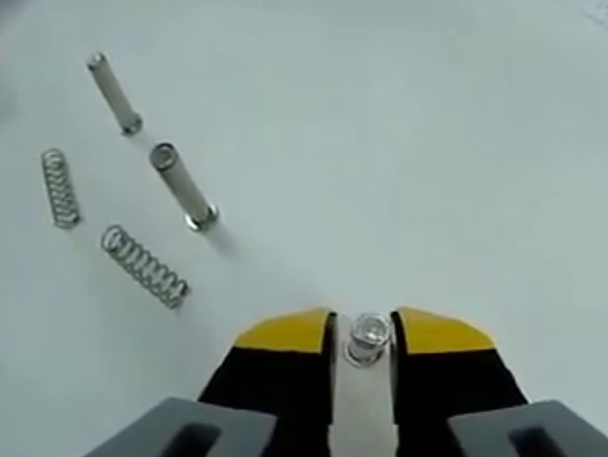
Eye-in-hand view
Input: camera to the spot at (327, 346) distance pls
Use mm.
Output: 94
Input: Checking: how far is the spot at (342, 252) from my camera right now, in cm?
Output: 19.1
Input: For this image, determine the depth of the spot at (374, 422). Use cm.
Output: 15.8
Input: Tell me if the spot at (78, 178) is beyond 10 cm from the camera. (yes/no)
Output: yes
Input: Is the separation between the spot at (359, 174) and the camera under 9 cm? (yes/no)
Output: no
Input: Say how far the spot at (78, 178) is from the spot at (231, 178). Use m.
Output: 0.101
